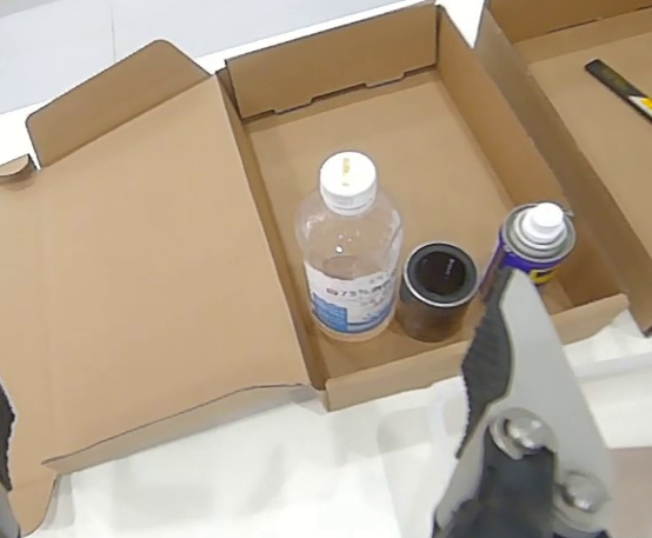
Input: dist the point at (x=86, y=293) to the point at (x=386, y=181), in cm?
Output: 28.2 cm
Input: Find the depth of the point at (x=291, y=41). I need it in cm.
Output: 51.2 cm
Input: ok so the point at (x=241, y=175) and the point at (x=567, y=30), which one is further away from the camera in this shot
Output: the point at (x=567, y=30)
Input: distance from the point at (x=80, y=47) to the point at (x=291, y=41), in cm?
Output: 164.3 cm
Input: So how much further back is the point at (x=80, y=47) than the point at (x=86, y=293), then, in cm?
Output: 136.9 cm
